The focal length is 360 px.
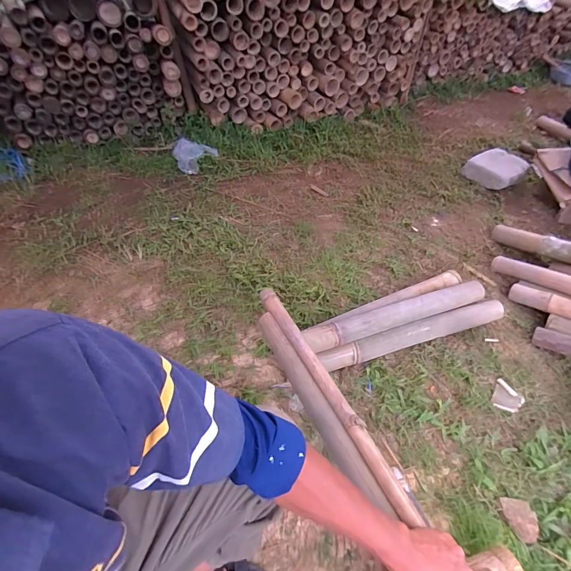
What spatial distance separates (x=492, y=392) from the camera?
96.0cm

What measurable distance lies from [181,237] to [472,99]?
199.2 centimetres

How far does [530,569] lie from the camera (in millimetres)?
695

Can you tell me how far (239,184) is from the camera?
60.86 inches

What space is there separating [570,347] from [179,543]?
1070 millimetres

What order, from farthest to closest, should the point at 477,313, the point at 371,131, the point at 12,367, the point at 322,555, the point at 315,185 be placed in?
the point at 371,131 → the point at 315,185 → the point at 477,313 → the point at 322,555 → the point at 12,367

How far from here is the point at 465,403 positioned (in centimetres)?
94.2

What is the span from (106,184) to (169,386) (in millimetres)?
1423

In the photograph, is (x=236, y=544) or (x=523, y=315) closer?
(x=236, y=544)

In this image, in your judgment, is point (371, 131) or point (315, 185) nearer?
point (315, 185)

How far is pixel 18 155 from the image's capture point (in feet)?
5.028

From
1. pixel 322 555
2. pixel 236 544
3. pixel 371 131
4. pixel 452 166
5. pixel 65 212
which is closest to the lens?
pixel 236 544

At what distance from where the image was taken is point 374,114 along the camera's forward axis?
2.067 meters

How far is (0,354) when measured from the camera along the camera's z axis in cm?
19.5

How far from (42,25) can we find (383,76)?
1.629 m

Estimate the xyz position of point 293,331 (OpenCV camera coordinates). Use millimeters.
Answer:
(17, 97, 753)

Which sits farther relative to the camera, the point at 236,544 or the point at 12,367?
the point at 236,544

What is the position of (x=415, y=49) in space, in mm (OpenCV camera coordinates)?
(722, -1312, 2006)

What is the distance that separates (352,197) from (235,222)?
0.517 meters

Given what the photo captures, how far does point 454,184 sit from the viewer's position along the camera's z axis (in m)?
1.643

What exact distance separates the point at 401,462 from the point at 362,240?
777 mm

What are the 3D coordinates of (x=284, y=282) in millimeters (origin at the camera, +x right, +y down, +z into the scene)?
(-5, -11, 1179)

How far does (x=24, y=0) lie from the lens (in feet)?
4.825
